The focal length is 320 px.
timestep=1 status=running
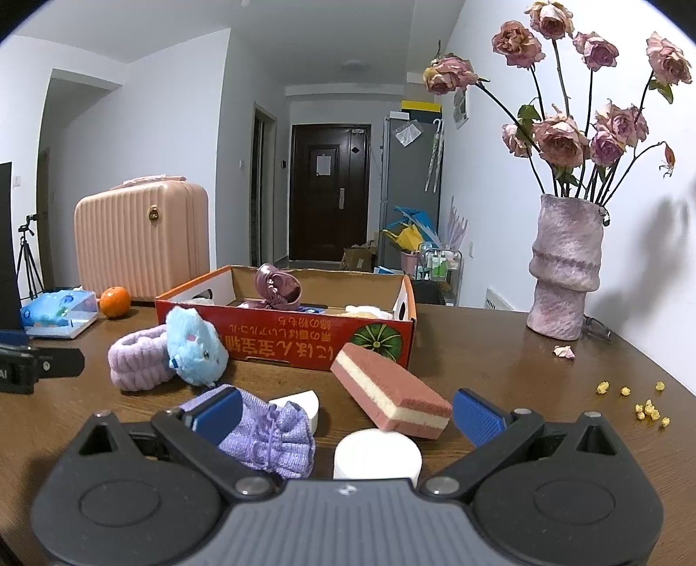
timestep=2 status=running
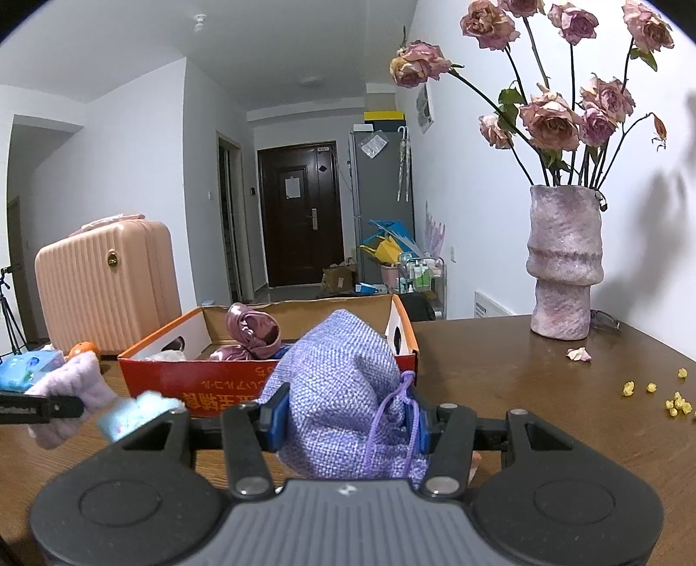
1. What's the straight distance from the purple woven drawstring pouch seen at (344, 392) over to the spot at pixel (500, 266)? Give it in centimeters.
120.9
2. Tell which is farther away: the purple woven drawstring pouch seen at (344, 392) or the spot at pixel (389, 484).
purple woven drawstring pouch seen at (344, 392)
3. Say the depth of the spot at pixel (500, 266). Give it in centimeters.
114.8
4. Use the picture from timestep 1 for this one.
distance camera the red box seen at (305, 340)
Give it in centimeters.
35.1
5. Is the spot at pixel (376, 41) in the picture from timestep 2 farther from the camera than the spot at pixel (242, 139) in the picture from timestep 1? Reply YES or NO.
NO
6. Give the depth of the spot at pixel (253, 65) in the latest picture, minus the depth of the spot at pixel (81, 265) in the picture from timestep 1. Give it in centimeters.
198.8
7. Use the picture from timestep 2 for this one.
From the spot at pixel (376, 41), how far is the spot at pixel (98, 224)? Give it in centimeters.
282.9
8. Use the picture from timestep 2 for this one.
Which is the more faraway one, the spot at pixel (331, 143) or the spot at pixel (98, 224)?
spot at pixel (331, 143)
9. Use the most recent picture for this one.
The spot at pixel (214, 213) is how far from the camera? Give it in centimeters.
304.1
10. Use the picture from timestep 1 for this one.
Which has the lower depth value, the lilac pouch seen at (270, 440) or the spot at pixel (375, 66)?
lilac pouch seen at (270, 440)
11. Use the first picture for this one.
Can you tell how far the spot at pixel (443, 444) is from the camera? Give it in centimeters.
25.0
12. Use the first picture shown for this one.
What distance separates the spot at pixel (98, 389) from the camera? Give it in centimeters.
27.9
